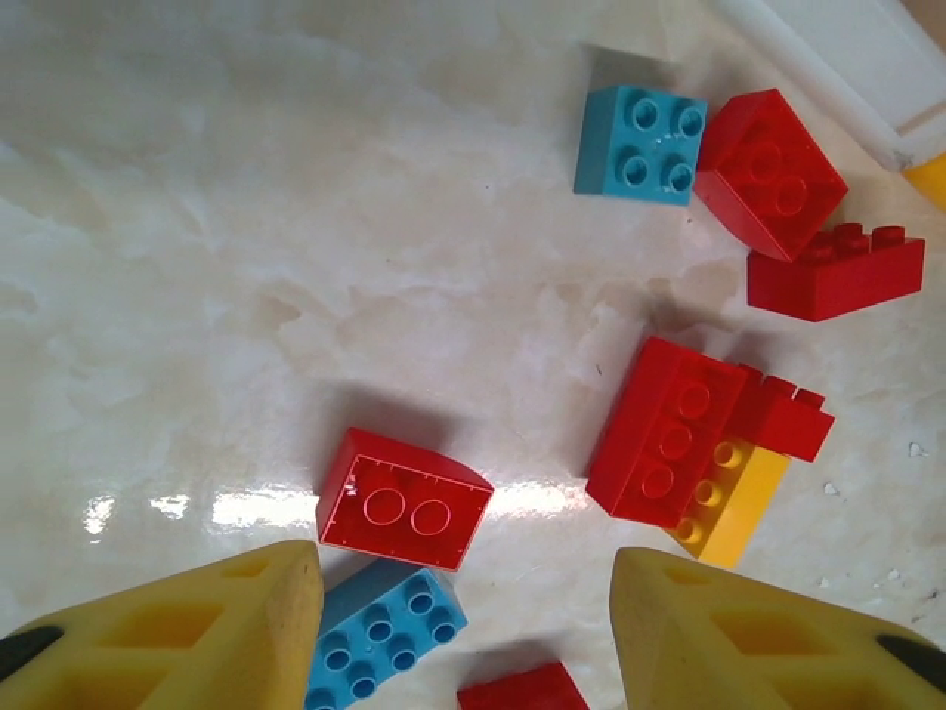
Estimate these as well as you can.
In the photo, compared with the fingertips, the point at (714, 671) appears lower.
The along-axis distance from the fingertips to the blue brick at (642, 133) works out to 0.116 metres.
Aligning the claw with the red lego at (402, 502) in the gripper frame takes 0.020 metres left and 0.047 metres down.
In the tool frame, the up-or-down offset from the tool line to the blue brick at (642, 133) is 0.057 metres up.
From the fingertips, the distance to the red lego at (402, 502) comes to 0.090 metres.
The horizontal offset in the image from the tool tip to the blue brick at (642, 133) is 0.052 metres right.
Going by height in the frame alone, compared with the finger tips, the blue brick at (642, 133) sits higher.
